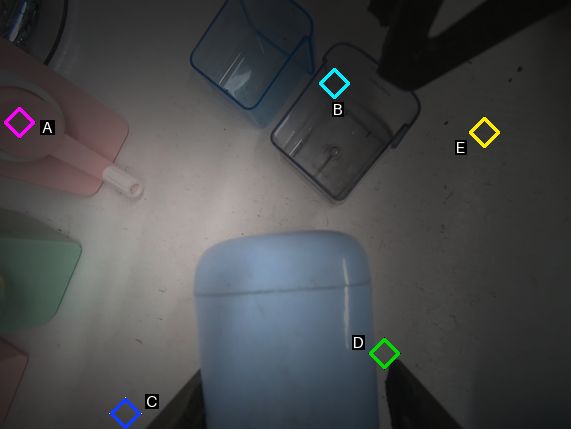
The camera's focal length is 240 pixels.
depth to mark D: 14cm
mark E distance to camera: 14cm
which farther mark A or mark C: mark C
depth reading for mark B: 16cm
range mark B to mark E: 9cm
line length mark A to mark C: 17cm
